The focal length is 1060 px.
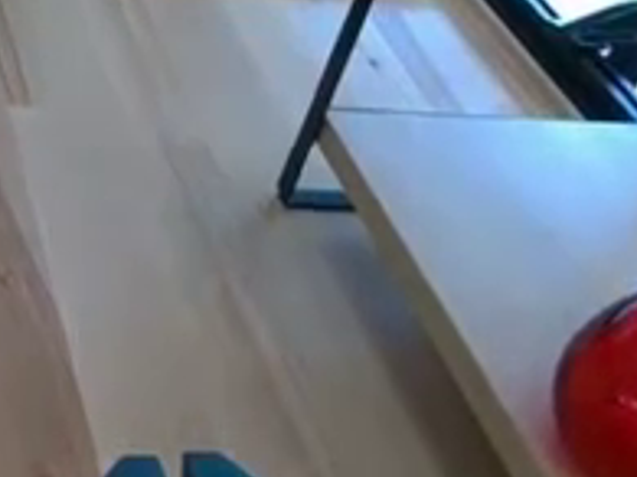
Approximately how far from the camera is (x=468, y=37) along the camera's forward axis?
64.4 centimetres

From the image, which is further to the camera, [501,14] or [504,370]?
[501,14]

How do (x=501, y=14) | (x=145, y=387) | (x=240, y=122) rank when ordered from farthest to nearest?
(x=501, y=14)
(x=240, y=122)
(x=145, y=387)

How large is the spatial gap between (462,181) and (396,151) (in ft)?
0.089

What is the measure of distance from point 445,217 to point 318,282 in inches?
2.18

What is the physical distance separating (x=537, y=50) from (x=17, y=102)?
1.058 ft

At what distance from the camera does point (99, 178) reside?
430mm

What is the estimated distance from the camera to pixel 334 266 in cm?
44.1

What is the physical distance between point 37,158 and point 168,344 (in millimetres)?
107

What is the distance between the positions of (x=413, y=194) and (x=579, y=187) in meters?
0.082

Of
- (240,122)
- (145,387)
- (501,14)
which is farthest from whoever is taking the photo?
(501,14)

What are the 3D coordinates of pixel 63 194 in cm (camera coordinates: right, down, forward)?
(-10.1, -1.8, 41.3)

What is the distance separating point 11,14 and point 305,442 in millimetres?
265

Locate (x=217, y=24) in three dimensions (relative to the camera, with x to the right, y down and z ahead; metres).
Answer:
(-0.054, -0.110, 0.560)

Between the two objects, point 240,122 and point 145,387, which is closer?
point 145,387

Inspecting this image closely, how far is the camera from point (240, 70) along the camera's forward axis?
0.533m

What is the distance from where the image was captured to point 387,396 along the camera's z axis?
0.395m

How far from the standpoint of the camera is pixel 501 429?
34.2 cm

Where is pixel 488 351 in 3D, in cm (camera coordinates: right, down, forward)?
(5.2, 3.7, 36.0)

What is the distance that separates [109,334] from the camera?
1.198 ft

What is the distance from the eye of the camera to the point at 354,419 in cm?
38.0

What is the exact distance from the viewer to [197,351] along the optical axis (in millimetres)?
376
